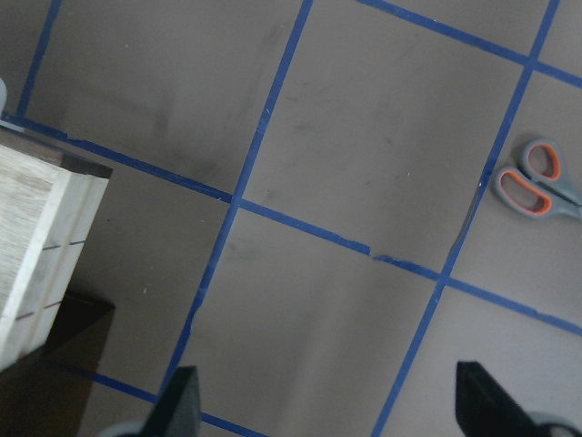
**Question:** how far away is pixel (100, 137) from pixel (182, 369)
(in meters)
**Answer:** 0.367 m

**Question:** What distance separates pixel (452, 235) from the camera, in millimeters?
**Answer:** 446 mm

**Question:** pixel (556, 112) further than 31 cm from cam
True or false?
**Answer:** true

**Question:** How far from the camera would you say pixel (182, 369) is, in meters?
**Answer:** 0.141 m

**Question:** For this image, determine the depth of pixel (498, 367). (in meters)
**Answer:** 0.460 m

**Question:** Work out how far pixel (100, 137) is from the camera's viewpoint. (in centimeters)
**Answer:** 44.1 cm

